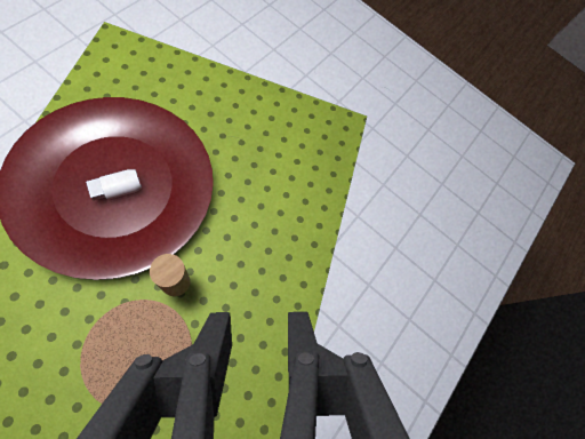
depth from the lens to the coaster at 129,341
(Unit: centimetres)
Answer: 33.4 centimetres.
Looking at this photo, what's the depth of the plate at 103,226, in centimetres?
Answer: 36.4 centimetres.
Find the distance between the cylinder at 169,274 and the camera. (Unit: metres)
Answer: 0.308 metres.
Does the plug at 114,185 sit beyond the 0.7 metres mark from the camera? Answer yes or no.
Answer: No.
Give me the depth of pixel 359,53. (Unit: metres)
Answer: 0.513 metres.
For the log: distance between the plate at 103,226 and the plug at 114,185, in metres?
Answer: 0.043 metres.
